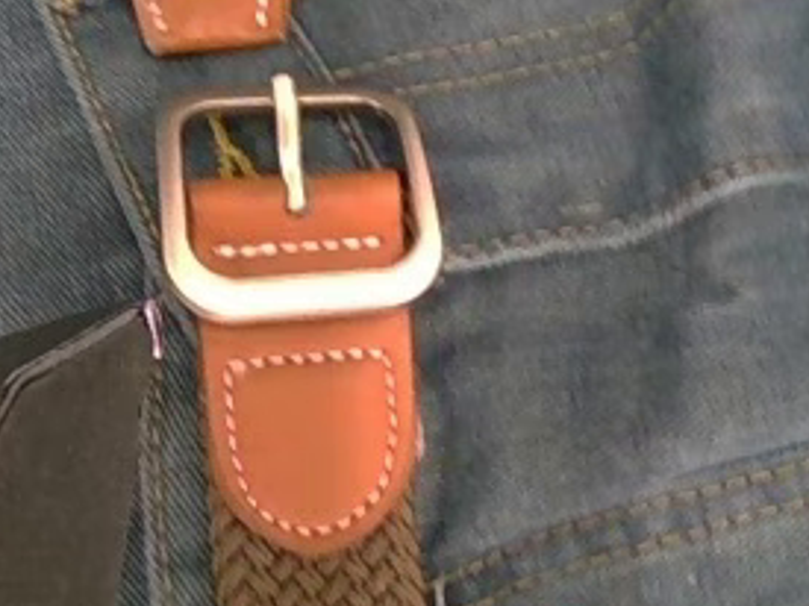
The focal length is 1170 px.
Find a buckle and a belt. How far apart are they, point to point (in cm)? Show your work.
Buckle: pixel (213, 295), depth ≈ 15.6 cm
Belt: pixel (298, 272), depth ≈ 16.3 cm
Difference across the image ≈ 1.1 cm
Depth difference = 16.3 - 15.6 = 0.7 cm
Straight-line distance = √(difference across the image² + depth difference²) = √(1.1² + 0.7²) = 1.3 cm
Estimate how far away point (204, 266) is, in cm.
15.8
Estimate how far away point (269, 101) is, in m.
0.17
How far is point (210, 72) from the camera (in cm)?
18.7
